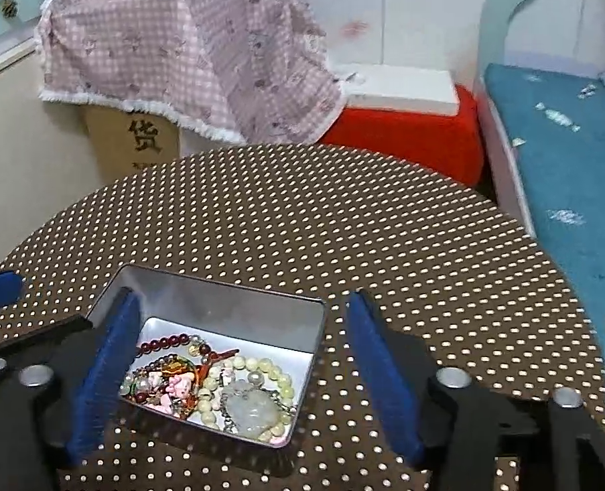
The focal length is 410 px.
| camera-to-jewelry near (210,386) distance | 26.9 cm |
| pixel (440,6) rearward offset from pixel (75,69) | 35.9 cm |
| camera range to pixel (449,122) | 122.8 cm |
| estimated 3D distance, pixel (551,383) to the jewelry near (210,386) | 24.7 cm |
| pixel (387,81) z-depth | 135.9 cm |
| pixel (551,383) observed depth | 25.6 cm |
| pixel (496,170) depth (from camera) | 112.3 cm |
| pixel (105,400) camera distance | 8.1 cm |
